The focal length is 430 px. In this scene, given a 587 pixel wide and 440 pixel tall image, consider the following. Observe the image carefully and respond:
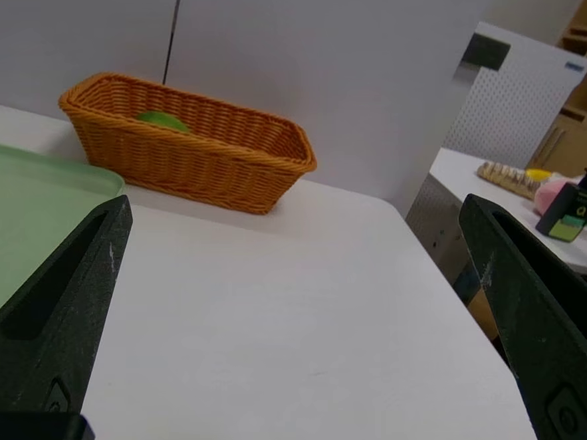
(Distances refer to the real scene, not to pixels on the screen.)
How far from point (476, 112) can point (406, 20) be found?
1.007m

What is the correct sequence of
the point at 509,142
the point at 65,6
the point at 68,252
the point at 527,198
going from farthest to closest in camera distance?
the point at 509,142 > the point at 527,198 > the point at 65,6 > the point at 68,252

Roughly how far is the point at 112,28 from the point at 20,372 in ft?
1.988

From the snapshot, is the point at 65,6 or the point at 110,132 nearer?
the point at 110,132

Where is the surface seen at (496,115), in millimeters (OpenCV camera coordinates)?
(683, -351, 1522)

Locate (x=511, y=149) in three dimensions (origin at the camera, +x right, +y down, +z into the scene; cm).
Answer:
(76.4, -24.9, 158.9)

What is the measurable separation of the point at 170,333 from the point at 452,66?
558 mm

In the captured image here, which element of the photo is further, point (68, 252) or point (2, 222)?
point (2, 222)

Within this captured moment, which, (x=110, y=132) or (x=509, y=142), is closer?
(x=110, y=132)

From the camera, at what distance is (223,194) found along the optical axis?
511 mm

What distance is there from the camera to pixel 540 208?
1.003 m

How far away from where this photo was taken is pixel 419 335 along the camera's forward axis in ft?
1.376

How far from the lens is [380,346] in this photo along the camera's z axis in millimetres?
385

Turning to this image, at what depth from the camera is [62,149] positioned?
1.694 feet

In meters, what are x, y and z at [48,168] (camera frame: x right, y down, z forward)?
(-0.272, -0.057, 0.455)

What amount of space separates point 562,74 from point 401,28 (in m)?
1.175

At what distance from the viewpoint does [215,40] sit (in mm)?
585

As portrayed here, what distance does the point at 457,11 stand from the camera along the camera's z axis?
2.002 ft

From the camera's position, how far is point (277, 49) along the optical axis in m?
0.603

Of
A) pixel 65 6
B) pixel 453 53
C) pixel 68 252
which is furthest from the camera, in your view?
pixel 453 53

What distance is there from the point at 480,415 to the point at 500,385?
5.5cm

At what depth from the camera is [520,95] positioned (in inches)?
59.20

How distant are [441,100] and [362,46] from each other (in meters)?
0.153
